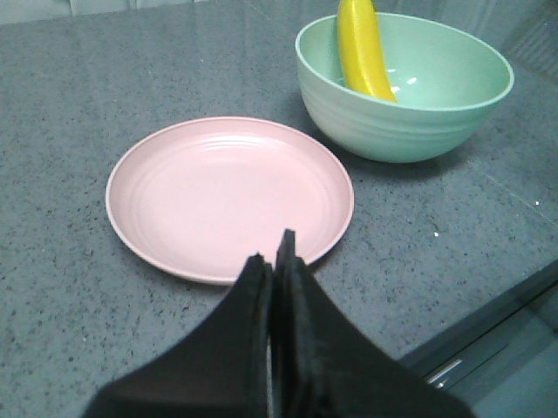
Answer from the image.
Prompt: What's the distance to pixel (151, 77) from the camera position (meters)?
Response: 0.518 meters

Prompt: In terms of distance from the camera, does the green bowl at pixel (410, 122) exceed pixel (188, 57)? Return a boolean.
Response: false

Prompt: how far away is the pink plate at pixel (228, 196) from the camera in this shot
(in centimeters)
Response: 36.9 centimeters

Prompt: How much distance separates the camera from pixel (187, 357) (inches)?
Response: 2.7 inches

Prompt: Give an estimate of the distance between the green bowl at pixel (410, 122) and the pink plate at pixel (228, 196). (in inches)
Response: 6.3 inches

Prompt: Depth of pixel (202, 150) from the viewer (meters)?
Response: 0.406 meters

